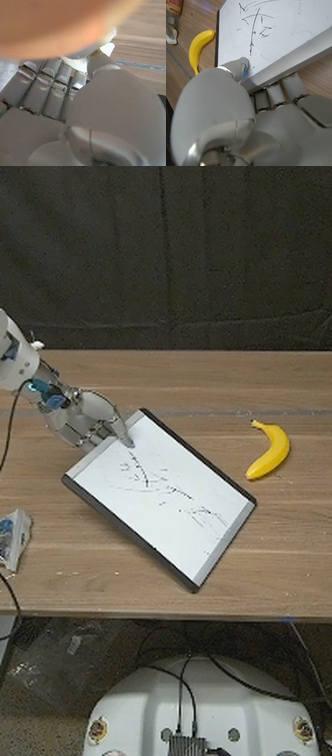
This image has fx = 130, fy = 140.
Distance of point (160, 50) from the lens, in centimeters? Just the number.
17.4
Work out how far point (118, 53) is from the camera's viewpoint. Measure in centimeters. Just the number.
20.3
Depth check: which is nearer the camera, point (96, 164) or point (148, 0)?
point (96, 164)
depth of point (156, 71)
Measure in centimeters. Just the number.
25.2
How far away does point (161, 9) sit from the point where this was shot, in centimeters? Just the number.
11.0
